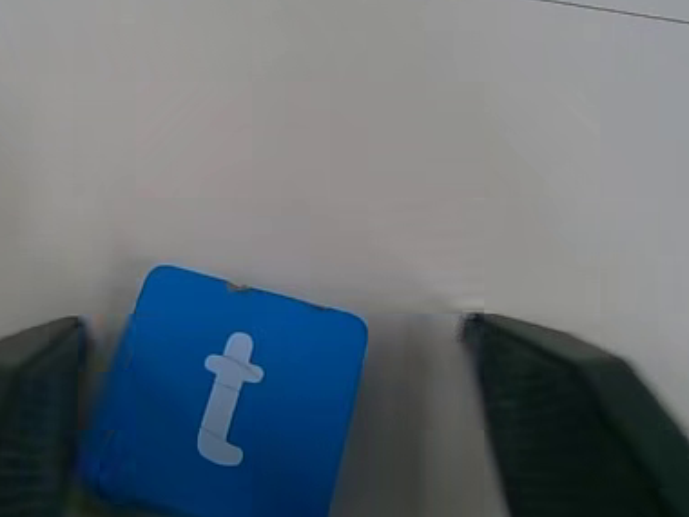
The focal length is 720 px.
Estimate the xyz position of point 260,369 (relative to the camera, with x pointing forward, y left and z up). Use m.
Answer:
(0.093, 0.011, -0.015)

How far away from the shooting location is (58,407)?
77 mm

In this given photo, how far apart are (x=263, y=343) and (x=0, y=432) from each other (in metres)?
0.039

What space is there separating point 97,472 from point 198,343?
2.1 centimetres

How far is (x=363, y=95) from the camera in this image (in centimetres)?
13.3

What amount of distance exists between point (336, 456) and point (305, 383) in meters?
0.010

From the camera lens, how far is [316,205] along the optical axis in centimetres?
11.8

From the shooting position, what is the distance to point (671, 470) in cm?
6.7

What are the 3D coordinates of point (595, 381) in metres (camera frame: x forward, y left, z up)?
(0.076, -0.025, -0.013)

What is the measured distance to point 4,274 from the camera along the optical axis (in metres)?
0.104

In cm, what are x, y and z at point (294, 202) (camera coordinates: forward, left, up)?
(11.8, 0.8, 0.9)

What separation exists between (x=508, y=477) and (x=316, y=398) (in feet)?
0.082

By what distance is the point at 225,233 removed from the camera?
0.373 feet

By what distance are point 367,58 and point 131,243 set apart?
59 mm

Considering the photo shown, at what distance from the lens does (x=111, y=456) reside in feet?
0.279

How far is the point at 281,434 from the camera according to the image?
0.294 ft

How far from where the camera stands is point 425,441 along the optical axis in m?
0.104
